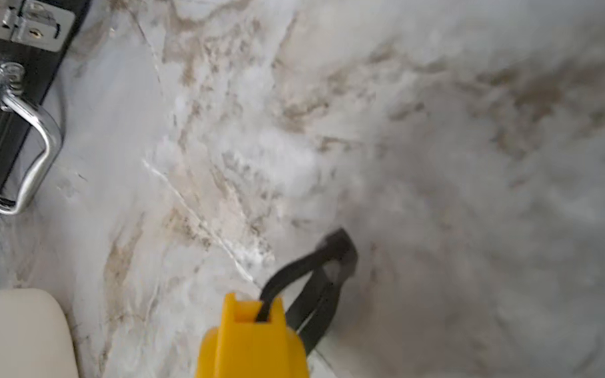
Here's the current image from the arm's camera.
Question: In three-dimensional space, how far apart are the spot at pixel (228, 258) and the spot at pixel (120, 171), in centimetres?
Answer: approximately 9.1 cm

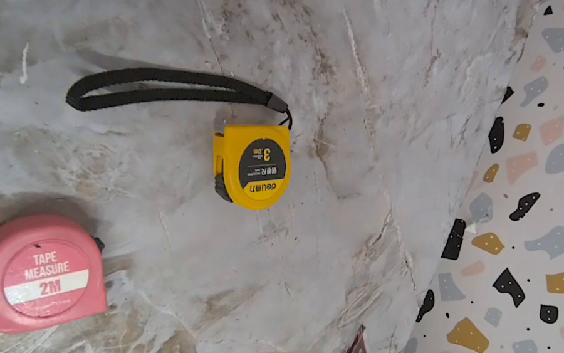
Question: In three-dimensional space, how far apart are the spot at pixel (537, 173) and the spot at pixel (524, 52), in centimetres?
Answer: approximately 15.7 cm

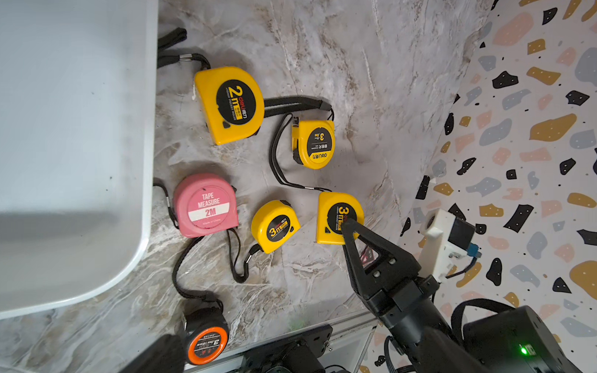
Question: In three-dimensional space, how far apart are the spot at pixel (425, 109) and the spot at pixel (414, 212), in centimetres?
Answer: approximately 25.3 cm

